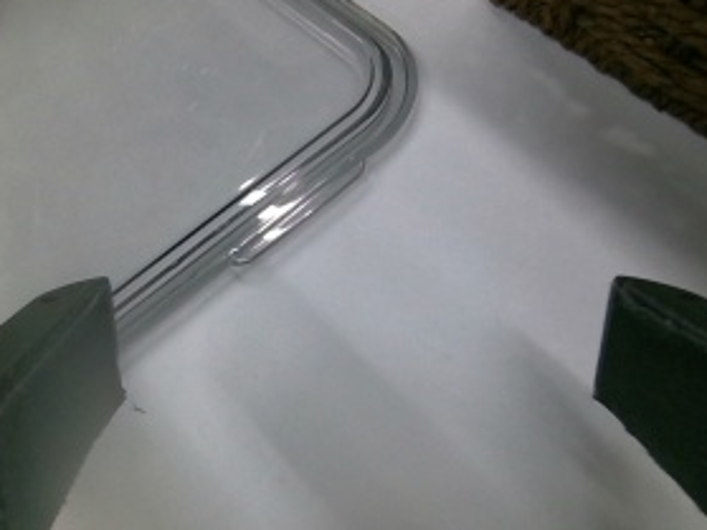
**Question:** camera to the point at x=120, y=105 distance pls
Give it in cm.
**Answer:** 15.9 centimeters.

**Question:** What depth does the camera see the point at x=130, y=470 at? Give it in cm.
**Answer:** 11.5 centimeters.

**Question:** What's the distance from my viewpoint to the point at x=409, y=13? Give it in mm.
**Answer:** 166 millimeters.

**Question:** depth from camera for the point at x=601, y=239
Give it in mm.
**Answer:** 131 millimeters.

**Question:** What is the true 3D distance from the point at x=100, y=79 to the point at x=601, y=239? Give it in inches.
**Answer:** 5.9 inches.

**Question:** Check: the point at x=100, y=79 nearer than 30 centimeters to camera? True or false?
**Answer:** True.

